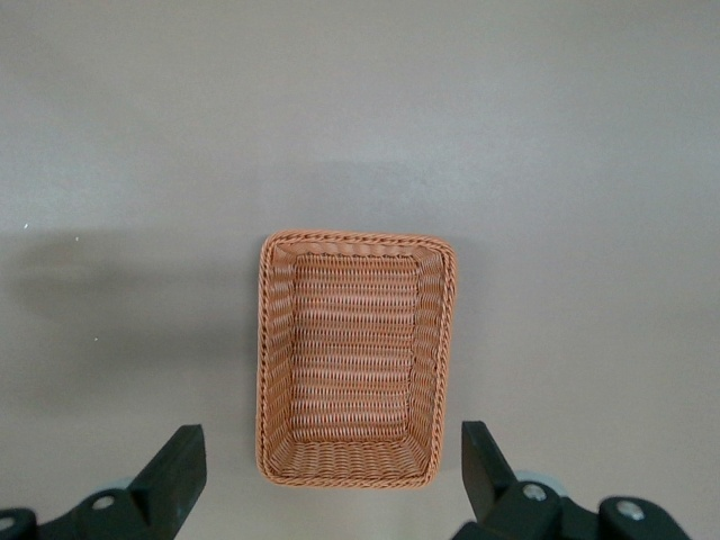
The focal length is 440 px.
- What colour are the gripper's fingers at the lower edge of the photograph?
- Black or very dark
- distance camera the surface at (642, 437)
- Seen from the camera, the surface at (642, 437) lies at a depth of 25.4 inches.
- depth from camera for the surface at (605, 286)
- From the lens, the surface at (605, 286) is about 24.2 inches away.
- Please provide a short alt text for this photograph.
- An empty rectangular wicker basket rests on a plain grey surface between two dark gripper fingers.
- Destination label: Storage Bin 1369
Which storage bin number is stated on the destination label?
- The destination label states storage bin number 1369.
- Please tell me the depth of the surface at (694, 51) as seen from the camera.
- The surface at (694, 51) is at a depth of 22.7 inches.
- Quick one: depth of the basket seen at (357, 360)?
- The camera is separated from the basket seen at (357, 360) by 24.1 inches.
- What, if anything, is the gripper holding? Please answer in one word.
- Nothing
